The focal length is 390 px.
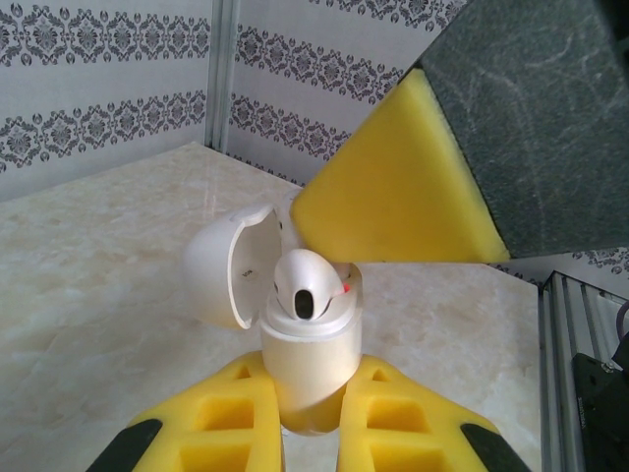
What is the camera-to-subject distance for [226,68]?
2.596 ft

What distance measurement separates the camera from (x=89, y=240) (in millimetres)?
491

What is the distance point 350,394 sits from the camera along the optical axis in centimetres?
7.1

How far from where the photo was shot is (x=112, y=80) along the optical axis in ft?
2.010

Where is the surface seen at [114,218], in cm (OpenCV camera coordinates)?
(-27.2, -2.9, 54.1)

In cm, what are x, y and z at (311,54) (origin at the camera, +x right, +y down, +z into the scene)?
(0.6, -34.1, 71.1)

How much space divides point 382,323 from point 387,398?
41.7 cm

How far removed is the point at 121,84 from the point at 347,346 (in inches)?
27.35

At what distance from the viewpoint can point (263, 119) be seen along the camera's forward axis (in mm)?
815

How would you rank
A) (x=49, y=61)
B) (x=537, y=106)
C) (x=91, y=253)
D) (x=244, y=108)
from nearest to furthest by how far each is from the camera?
(x=537, y=106)
(x=91, y=253)
(x=49, y=61)
(x=244, y=108)

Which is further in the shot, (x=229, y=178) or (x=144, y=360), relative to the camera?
(x=229, y=178)

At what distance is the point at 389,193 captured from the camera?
0.067 m

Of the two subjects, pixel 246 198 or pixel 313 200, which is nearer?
pixel 313 200

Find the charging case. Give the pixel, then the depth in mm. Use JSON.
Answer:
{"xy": [307, 349], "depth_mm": 70}

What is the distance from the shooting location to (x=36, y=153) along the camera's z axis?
0.553 m

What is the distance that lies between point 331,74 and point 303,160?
0.181 m

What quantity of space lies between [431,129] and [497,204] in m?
0.016

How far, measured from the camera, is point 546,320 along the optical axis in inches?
21.75
